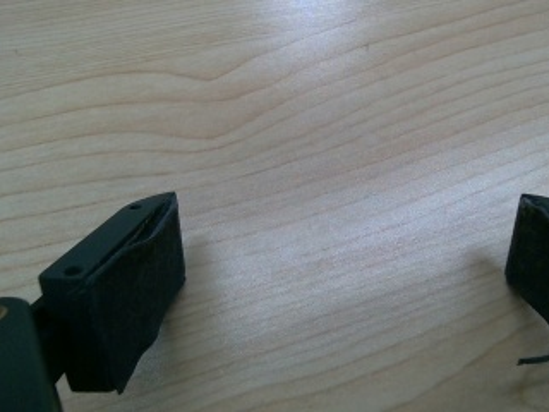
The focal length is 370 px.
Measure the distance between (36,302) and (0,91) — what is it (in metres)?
0.11

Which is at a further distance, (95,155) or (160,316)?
(95,155)

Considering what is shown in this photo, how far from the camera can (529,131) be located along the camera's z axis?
116 mm

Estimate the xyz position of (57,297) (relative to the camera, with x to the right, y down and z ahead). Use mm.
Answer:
(-35, 15, 63)

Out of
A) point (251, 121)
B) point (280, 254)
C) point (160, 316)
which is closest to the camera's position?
point (160, 316)

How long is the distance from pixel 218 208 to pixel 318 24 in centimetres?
8.5

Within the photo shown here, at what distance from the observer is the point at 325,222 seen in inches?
4.30

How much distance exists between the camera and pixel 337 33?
5.60 inches

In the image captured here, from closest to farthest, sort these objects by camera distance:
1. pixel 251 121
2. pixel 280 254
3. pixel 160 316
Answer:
1. pixel 160 316
2. pixel 280 254
3. pixel 251 121

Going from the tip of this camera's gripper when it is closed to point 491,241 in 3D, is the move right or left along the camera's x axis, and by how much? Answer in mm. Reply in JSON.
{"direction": "right", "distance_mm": 43}

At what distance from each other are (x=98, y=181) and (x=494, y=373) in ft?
0.41

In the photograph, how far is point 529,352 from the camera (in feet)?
0.29

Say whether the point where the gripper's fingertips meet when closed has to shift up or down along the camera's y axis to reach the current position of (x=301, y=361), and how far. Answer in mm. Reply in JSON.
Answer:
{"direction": "down", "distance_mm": 38}

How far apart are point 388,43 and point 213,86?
0.222 ft

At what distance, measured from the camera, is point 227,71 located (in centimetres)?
13.9

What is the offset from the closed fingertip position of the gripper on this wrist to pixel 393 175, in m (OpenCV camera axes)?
(0.018, -0.011, 0.003)

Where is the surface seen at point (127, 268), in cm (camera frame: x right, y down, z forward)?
(-2.7, 1.2, 7.2)

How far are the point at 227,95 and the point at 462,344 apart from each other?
10.8 cm

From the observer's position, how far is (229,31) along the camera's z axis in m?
0.15

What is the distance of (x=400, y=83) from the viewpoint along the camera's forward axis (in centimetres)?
12.9

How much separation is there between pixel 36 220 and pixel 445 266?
4.80 inches

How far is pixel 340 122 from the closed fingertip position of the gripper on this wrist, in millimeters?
33

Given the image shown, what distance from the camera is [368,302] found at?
0.321 feet

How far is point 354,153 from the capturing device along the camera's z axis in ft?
0.39

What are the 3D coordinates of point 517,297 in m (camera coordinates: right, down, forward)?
(0.066, 0.025, 0.095)

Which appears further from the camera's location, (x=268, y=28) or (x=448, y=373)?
(x=268, y=28)
